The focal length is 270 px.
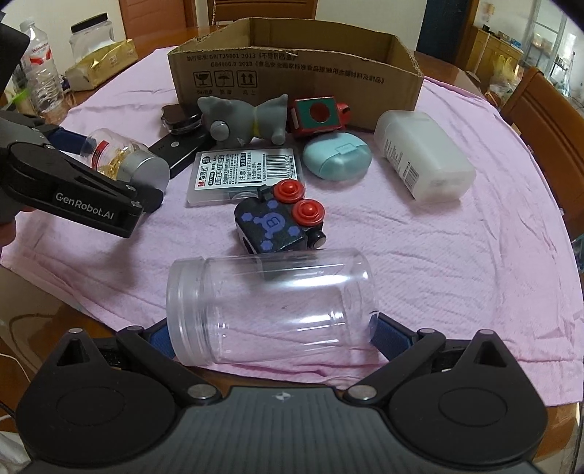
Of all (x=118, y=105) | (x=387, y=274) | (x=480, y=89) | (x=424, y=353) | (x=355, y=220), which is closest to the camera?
(x=424, y=353)

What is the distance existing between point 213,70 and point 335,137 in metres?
0.141

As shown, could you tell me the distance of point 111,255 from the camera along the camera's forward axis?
170mm

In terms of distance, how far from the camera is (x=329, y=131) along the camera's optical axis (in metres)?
0.214

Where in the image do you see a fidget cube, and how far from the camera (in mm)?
[281, 226], 153 mm

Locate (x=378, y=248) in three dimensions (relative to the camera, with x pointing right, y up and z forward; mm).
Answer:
(66, 2, 179)

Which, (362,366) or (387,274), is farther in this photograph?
(387,274)

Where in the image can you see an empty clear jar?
(270, 310)

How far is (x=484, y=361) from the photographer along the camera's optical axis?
0.068 meters

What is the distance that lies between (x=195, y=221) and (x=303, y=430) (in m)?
0.167

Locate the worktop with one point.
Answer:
(475,292)

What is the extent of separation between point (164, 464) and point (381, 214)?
7.82 inches

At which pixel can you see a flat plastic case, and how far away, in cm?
(245, 175), 19.8 cm

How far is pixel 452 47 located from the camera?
2.420m

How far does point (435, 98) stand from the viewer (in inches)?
12.64

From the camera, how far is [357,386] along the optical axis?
2.29 inches

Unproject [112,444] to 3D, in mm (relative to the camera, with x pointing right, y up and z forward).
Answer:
(-32, -36, 33)

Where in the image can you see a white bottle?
(423, 157)

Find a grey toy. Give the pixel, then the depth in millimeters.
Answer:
(245, 117), 194 millimeters

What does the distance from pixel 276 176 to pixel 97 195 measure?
0.128m

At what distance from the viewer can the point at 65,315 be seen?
0.471ft

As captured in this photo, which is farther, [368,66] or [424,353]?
[368,66]

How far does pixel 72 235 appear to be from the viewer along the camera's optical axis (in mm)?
178
